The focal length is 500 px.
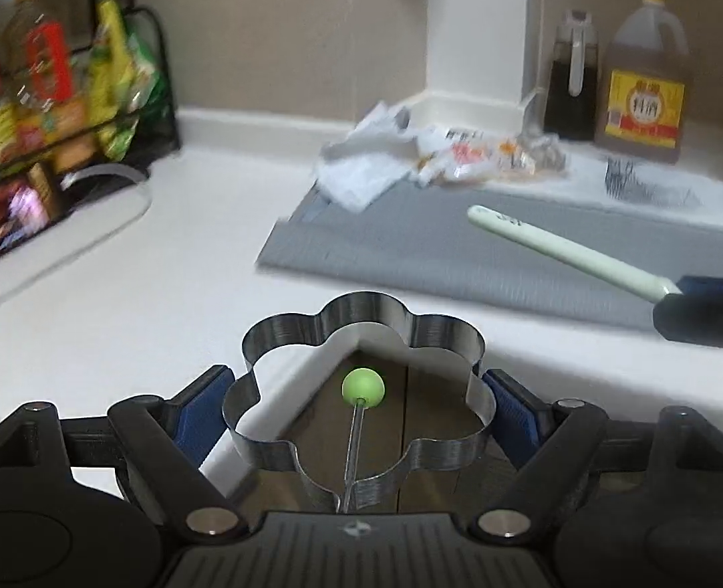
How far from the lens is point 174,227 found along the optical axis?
48.6 cm

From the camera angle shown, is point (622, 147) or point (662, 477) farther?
point (622, 147)

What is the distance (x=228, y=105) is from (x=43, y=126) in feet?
0.83

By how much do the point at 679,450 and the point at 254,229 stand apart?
44.1 centimetres

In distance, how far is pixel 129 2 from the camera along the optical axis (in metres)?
0.55

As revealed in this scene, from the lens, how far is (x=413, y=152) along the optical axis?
1.810 feet

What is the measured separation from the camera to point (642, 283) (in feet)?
1.11

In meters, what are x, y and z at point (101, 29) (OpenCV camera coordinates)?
(-0.323, -0.319, 0.493)

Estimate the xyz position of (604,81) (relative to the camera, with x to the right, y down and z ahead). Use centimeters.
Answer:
(36.2, -30.7, 63.1)

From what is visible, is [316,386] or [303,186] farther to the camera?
[303,186]

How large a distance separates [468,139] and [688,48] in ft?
1.41

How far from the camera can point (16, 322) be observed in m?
0.36

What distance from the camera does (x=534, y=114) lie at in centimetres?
71.2

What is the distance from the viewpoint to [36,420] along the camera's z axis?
7.9 centimetres

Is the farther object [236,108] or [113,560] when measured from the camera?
[236,108]

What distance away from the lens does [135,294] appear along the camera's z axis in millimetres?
396

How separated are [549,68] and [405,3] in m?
0.25
